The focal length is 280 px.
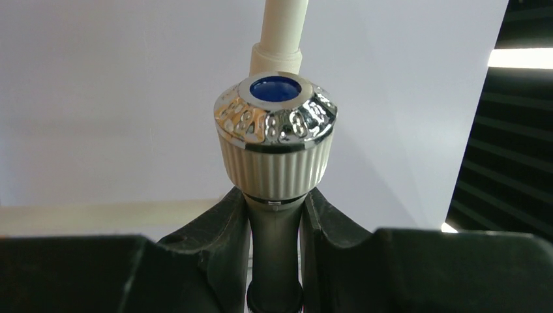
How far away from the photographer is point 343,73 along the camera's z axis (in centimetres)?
53.5

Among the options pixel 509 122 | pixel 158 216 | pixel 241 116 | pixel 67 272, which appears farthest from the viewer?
pixel 509 122

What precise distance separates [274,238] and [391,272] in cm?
8.0

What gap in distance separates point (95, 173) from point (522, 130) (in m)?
1.896

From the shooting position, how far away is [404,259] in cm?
3.2

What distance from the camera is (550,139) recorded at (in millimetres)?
1332

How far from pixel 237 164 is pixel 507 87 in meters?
1.988

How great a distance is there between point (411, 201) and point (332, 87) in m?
0.364

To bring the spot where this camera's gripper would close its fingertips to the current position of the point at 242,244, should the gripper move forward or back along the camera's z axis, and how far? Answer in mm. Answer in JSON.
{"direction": "back", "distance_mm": 46}

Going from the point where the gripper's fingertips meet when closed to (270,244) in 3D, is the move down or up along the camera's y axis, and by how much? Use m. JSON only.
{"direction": "down", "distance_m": 0.018}

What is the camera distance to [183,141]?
0.514 metres

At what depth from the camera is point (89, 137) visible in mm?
476

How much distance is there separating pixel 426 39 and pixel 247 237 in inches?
23.47

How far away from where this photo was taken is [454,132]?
64.4cm

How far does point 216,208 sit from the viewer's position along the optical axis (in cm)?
10.4

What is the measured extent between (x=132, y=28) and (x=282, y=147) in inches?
18.25

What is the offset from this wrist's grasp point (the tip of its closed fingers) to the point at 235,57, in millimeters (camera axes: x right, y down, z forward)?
(-60, -187, 334)

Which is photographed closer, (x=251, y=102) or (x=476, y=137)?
(x=251, y=102)

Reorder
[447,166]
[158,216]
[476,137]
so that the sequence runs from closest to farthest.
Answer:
[158,216] → [447,166] → [476,137]

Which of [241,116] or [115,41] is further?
[115,41]

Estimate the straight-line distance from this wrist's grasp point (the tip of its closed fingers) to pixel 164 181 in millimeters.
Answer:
435

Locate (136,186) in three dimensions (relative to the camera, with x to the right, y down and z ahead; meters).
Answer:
(-0.258, 0.059, 0.524)

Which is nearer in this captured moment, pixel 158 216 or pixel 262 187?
pixel 262 187

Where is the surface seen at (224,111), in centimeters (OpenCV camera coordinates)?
(-1.6, -1.4, 9.1)

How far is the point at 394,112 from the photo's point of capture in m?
0.589

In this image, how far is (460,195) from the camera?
71.08 inches

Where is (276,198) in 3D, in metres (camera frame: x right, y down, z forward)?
(0.001, 0.015, 0.096)
